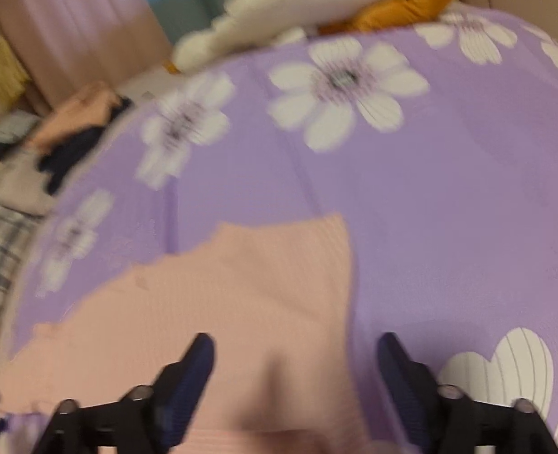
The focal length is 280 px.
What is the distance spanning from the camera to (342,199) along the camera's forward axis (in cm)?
24.6

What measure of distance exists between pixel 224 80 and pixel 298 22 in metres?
0.20

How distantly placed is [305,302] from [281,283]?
0.081 feet

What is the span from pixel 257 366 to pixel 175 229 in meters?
0.20

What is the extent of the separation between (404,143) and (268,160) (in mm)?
154

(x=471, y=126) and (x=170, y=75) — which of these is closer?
(x=471, y=126)

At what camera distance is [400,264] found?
0.606ft

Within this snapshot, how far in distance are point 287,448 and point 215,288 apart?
0.14 meters

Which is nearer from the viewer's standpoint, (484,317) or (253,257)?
(484,317)

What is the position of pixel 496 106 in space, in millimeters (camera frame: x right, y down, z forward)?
(264, -164, 249)

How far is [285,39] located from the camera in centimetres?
48.5

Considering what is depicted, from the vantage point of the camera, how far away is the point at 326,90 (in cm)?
35.7

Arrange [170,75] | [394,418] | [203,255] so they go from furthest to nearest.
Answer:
[170,75] → [203,255] → [394,418]

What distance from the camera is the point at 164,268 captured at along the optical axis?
0.27 metres

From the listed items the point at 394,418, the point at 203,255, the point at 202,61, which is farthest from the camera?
the point at 202,61

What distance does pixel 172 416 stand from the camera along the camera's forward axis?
64 millimetres

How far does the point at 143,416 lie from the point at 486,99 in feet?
1.40

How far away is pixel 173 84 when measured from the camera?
0.68 metres

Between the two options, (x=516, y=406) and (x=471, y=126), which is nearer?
(x=516, y=406)

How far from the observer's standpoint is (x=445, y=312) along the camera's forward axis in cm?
15.0

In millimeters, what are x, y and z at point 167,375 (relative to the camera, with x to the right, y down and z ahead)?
(-38, 48, 79)

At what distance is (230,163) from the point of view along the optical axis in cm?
35.1

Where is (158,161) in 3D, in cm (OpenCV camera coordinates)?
(-21.5, -12.2, 46.3)
